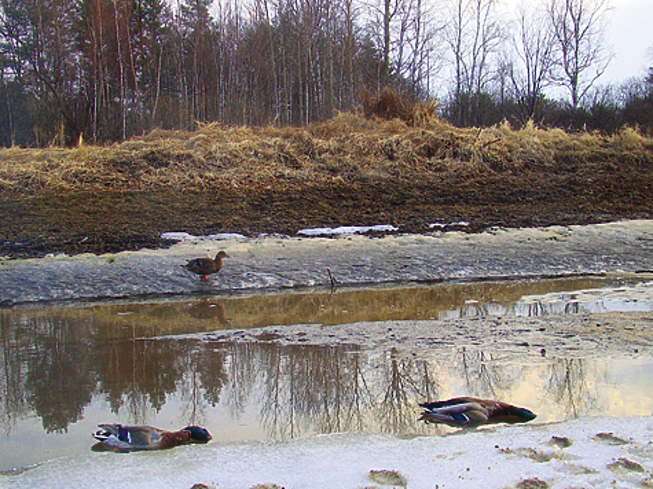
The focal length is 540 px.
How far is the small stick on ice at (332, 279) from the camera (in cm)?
805.5
